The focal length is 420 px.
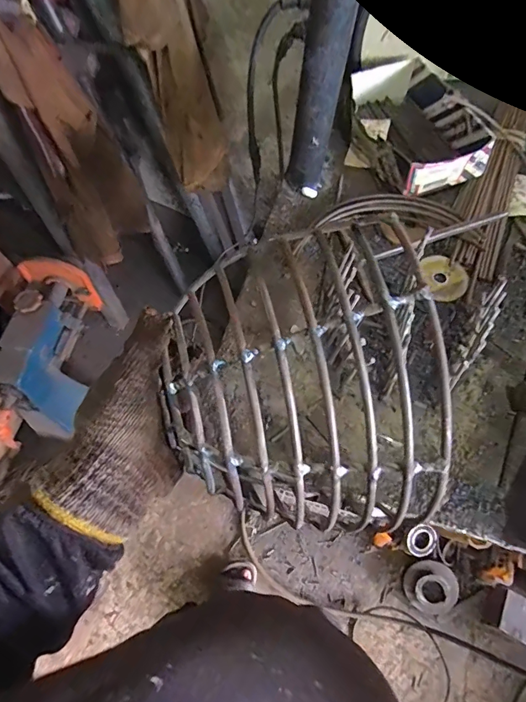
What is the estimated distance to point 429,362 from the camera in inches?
20.14

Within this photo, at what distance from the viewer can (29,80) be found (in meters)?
0.69

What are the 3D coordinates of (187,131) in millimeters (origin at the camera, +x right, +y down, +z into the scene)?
(-180, -519, 999)

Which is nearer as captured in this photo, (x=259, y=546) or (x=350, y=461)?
(x=350, y=461)

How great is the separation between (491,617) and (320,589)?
43.6cm

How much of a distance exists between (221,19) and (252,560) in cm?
135.4

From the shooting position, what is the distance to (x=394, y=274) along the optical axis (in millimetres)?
569

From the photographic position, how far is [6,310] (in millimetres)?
1178

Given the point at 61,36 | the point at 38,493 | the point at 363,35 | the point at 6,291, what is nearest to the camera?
the point at 38,493

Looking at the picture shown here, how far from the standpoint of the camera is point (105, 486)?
0.889 ft

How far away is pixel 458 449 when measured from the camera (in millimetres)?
458

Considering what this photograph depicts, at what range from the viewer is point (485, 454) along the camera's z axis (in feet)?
1.50

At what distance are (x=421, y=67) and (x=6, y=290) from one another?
3.617ft

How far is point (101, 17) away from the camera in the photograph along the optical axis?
0.90 m

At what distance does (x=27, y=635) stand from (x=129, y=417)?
154mm

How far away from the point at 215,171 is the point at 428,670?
4.622 ft

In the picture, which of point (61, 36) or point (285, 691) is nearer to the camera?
point (285, 691)

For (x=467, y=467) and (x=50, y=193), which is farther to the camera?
(x=50, y=193)

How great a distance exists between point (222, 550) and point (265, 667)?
103.0 cm

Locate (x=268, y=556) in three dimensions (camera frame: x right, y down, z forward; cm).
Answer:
(1.5, 57.9, 118.8)

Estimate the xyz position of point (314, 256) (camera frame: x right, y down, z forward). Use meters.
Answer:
(0.070, -0.128, 0.574)

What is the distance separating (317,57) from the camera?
464 mm

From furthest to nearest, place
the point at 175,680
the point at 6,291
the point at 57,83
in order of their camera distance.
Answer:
the point at 6,291
the point at 57,83
the point at 175,680
